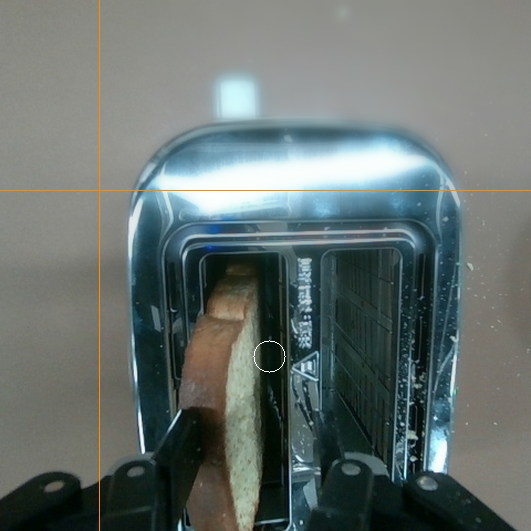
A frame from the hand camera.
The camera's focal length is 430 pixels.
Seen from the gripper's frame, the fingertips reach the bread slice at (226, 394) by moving 1 cm to the left, 2 cm up and 1 cm back.
